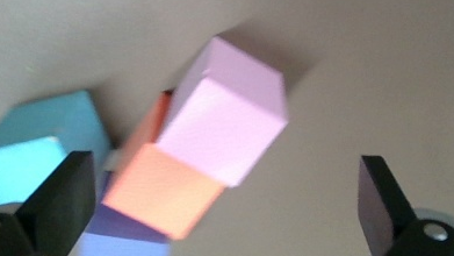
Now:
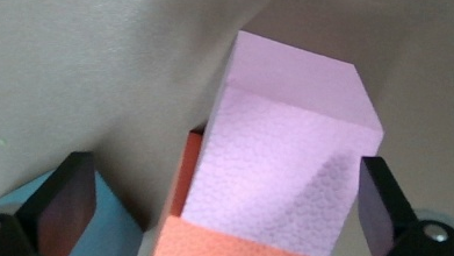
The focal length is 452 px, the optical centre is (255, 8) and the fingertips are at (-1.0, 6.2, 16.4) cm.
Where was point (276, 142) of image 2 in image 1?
[223, 115]
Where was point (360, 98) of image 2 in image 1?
[279, 97]
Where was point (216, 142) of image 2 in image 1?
[188, 109]
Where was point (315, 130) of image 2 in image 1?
[247, 113]
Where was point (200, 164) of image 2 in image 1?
[173, 119]
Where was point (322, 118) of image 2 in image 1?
[253, 107]
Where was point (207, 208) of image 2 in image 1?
[172, 145]
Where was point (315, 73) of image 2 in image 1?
[255, 76]
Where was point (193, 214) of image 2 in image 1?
[162, 145]
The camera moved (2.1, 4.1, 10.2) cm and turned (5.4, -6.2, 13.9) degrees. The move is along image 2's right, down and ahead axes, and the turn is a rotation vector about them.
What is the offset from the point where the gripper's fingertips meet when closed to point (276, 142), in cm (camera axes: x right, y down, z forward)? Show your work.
Same point in image 1: (223, 115)
Lens distortion: small
With the camera's turn undone = (223, 115) rotated by (-5.4, 6.2, -13.9) degrees = (304, 160)
Disparity in x = 304 - 276 = 28 px
Pixels from centre = 304 - 255 = 49 px
Depth = (focal length * move right - pixels from centre * move ahead) / disparity = (452 * 2.1 - 49 * 10.2) / 28 = (949.2 - 499.8) / 28 = 449.4 / 28 = 16.1 cm
Right of the camera = (x - centre x) * depth / focal length = (276 - 255) * 16.1 / 452 = 0.7 cm
Down from the camera = (y - centre y) * depth / focal length = (142 - 8) * 16.1 / 452 = 4.8 cm
From the fingertips = (right, down, depth) - fingertips = (0.7, 4.8, 16.1) - (-1.0, 6.2, 16.4) = (1.7, -1.4, -0.3) cm
Would closing now pinch that exact spot? maybe
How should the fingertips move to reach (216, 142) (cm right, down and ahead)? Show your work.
Same point in image 1: (188, 109)
Lens distortion: small
With the camera's turn undone = (188, 109) rotated by (-5.4, 6.2, -13.9) degrees = (268, 161)
Disparity in x = 268 - 216 = 52 px
Pixels from centre = 268 - 255 = 13 px
Depth = (focal length * move right - pixels from centre * move ahead) / disparity = (452 * 2.1 - 13 * 10.2) / 52 = (949.2 - 132.6) / 52 = 816.6 / 52 = 15.7 cm
Right of the camera = (x - centre x) * depth / focal length = (216 - 255) * 15.7 / 452 = -1.4 cm
Down from the camera = (y - centre y) * depth / focal length = (142 - 8) * 15.7 / 452 = 4.7 cm
From the fingertips = (right, down, depth) - fingertips = (-1.4, 4.7, 15.7) - (-1.0, 6.2, 16.4) = (-0.4, -1.5, -0.7) cm
Would closing now pinch that exact spot? maybe
